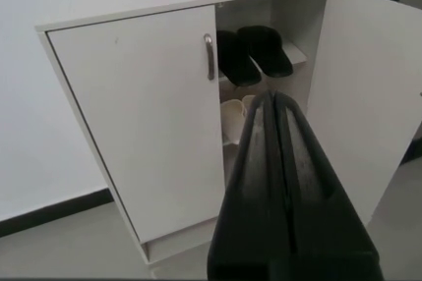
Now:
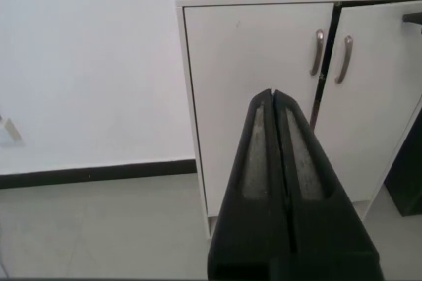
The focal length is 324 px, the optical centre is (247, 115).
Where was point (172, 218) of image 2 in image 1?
[105, 253]
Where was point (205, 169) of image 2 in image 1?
[122, 196]
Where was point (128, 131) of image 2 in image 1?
[34, 171]
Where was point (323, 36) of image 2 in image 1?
[211, 40]
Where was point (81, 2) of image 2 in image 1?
out of view
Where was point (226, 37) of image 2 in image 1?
[106, 56]
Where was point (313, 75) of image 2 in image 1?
[211, 79]
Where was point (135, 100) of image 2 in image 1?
[34, 136]
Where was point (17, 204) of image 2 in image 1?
out of view
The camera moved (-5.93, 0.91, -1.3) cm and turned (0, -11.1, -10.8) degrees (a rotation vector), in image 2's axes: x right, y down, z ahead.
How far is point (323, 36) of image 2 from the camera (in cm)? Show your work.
In image 1: (211, 40)
Lens distortion: small
With the camera's turn undone = (211, 40) rotated by (0, 11.1, 10.8) degrees = (288, 40)
Disparity in x = 288 − 323 = -35 px
Pixels from centre = 288 − 247 = 41 px
Depth = (focal length × move right − pixels from centre × move ahead) ÷ disparity = (324 × (-5.93) − 41 × (-1.3)) ÷ (-35) = (-1921.32 − (-53.3)) ÷ (-35) = -1868.02 ÷ (-35) = 53.4 cm
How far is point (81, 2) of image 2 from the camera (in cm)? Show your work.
In image 1: out of view, so can't triangulate
Depth by eye ≈ 72.0 cm
